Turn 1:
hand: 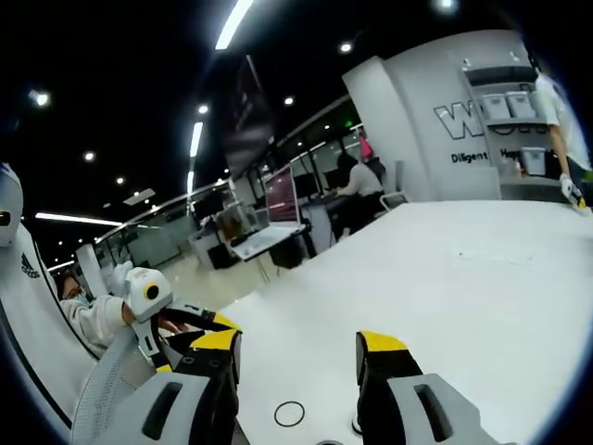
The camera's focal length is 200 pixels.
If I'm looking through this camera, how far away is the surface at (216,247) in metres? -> 3.49 m
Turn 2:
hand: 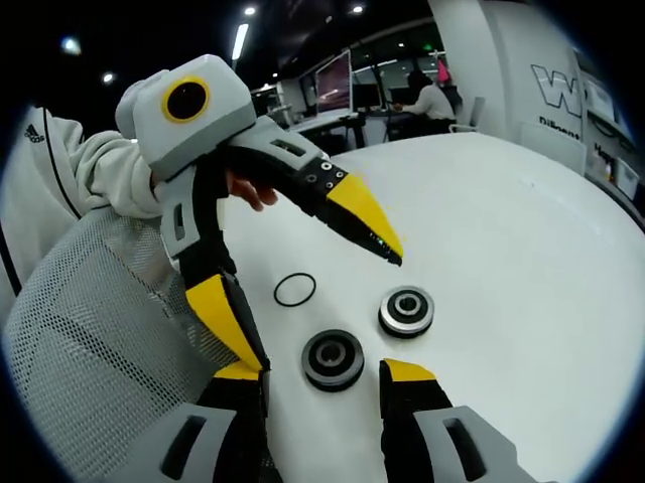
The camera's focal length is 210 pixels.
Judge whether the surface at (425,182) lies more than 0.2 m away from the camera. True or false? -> True
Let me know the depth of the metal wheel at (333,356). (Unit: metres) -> 0.13 m
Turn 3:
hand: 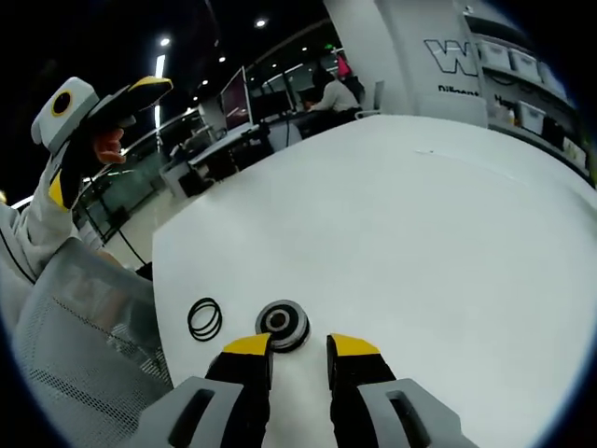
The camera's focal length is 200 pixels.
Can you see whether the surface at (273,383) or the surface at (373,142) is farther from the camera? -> The surface at (373,142)
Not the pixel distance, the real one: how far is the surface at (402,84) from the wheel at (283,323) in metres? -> 2.43 m
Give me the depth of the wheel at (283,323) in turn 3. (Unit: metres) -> 0.14 m
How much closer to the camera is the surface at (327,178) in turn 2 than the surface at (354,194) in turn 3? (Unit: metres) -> 0.18 m
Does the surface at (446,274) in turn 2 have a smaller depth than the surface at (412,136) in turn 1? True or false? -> True
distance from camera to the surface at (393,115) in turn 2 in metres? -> 1.69 m
